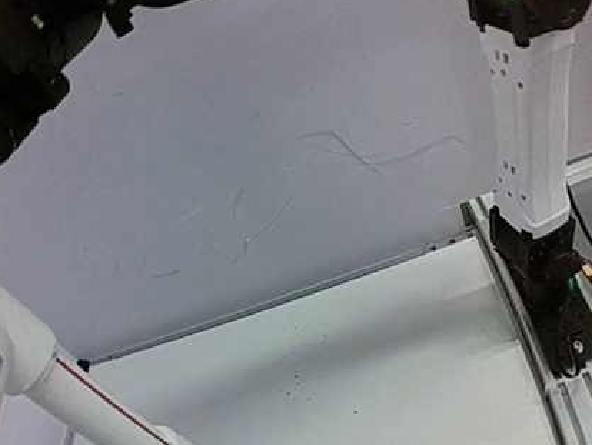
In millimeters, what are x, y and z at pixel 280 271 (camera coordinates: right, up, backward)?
(-22, -73, -727)

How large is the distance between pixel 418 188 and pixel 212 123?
285 mm

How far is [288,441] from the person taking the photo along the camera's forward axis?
0.56 metres

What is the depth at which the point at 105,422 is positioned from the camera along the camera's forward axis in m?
0.18

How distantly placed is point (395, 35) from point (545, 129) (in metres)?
0.23

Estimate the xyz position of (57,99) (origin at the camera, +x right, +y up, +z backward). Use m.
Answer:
(-0.085, 0.046, -0.158)

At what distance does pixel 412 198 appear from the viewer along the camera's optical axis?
656mm

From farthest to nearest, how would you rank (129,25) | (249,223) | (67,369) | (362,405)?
(249,223)
(362,405)
(129,25)
(67,369)

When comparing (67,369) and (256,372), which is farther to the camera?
(256,372)

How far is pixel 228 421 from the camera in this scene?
0.61 m

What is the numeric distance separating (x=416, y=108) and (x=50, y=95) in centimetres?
48.9

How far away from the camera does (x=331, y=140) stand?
598 millimetres

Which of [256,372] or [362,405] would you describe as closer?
[362,405]

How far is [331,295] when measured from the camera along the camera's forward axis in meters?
0.70

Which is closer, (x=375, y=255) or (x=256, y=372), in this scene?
(x=256, y=372)

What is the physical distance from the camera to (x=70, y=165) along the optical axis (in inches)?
23.19

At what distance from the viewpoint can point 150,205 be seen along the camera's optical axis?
642 mm

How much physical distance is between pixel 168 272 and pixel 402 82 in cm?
43.5

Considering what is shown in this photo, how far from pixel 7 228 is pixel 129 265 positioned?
0.656 ft

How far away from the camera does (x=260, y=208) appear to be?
0.66 metres

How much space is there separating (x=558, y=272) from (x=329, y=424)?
12.47 inches

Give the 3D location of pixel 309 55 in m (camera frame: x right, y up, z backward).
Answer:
(0.016, 0.188, -0.526)

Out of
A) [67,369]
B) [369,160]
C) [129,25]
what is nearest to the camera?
[67,369]
